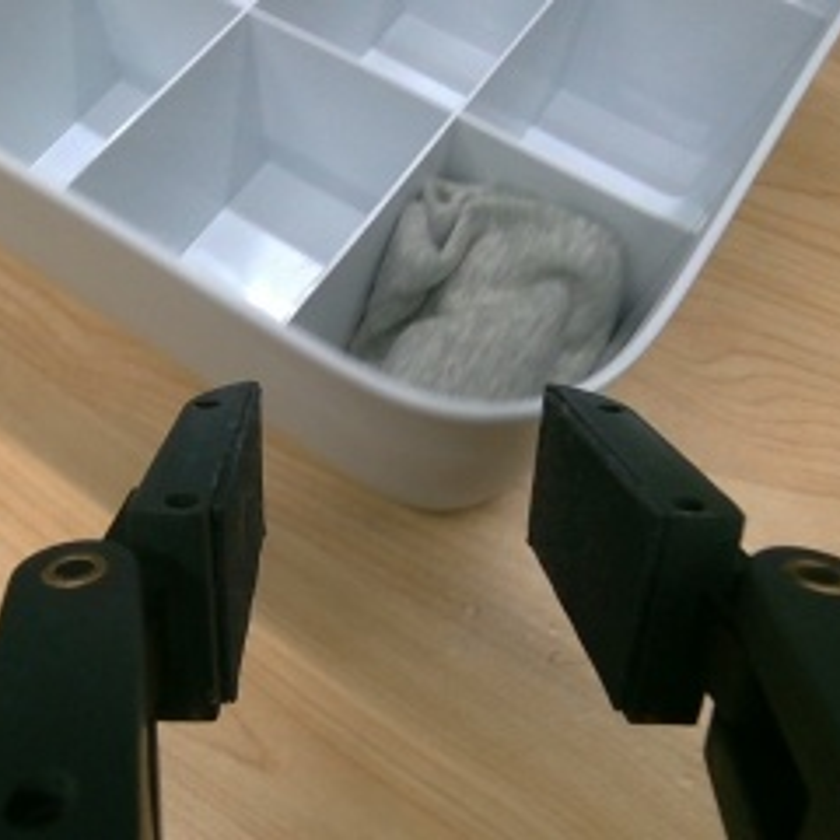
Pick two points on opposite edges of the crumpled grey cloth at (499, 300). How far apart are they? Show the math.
Physical span ≈ 5.6 cm
Edge pixels: (386, 257), (605, 340)
Span in the image = √((605 − 386)² + (340 − 257)²) = 234 px
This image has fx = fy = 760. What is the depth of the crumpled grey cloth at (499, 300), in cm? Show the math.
Depth = focal length × physical span / span in the image = 760 × 5.6 / 234 = 18.2 cm
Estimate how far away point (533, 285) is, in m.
0.179
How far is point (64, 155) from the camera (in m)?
0.241
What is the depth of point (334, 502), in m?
0.198
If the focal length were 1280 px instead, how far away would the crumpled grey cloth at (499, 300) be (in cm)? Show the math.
Depth = focal length × physical span / span in the image = 1280 × 5.6 / 234 = 30.6 cm
